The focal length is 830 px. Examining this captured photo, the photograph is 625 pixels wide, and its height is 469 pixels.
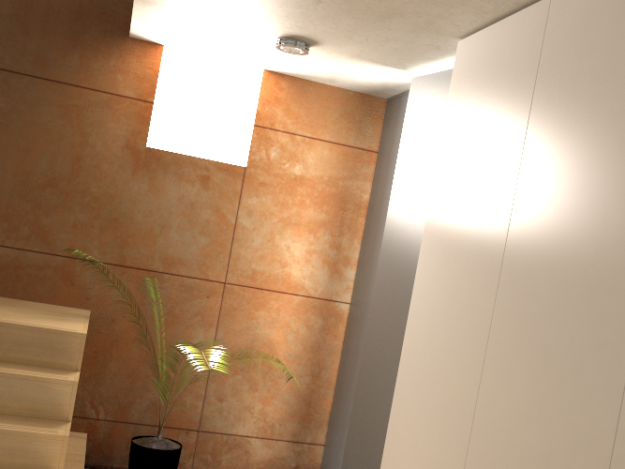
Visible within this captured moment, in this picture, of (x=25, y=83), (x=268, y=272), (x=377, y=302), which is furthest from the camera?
(x=268, y=272)

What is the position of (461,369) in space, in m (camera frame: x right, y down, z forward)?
(0.55, 0.50, 3.03)

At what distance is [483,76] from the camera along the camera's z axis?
3.34m

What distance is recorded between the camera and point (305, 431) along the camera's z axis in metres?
5.20

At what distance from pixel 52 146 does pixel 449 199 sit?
2490 mm

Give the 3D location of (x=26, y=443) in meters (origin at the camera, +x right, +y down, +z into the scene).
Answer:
(-1.16, 0.85, 3.38)

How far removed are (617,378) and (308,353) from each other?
3.20 meters

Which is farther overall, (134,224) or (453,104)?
(134,224)

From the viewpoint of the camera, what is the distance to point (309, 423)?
17.1 feet

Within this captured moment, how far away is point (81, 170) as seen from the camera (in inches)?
191

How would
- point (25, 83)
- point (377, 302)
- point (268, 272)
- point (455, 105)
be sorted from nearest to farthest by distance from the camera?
point (455, 105), point (377, 302), point (25, 83), point (268, 272)

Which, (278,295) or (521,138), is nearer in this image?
(521,138)

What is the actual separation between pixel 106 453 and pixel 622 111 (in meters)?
3.70

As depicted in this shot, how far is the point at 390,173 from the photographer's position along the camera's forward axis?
4949 mm

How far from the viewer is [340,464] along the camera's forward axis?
15.9ft

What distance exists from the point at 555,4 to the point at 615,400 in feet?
4.67

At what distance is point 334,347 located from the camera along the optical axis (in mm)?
5234

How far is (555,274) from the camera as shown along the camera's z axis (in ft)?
8.29

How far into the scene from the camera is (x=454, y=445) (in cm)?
297

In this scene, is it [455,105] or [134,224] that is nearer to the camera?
[455,105]

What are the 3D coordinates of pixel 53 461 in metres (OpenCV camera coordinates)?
(-1.06, 0.93, 3.40)

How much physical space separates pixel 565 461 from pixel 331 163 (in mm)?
3172

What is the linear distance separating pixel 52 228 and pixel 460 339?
2.72m
